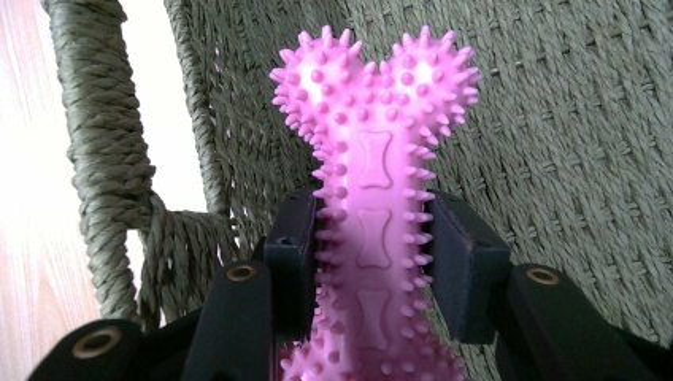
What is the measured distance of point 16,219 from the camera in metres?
0.229

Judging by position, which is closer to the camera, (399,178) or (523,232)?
(399,178)

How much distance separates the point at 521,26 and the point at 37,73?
29.7 cm

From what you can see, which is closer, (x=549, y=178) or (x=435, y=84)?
(x=435, y=84)

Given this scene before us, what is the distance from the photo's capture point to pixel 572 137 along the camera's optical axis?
15.6 centimetres

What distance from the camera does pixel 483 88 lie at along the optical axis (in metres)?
0.164

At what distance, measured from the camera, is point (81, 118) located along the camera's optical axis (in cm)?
7.1

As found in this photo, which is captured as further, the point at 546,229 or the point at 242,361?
the point at 546,229

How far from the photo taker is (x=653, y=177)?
0.488 ft

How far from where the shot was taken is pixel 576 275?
15.3 centimetres

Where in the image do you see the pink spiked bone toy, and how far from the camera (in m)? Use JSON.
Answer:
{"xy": [375, 150], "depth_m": 0.077}

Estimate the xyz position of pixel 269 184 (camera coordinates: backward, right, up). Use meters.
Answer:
(-0.160, -0.031, 0.002)

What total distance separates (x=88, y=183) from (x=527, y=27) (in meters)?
0.183

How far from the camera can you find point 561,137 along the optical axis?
6.19 inches

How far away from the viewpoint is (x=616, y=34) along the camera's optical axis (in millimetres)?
153

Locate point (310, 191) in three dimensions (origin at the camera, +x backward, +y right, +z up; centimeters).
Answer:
(-9.5, -0.7, 0.0)

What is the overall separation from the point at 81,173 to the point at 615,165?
19.3 centimetres

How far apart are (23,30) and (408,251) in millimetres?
305
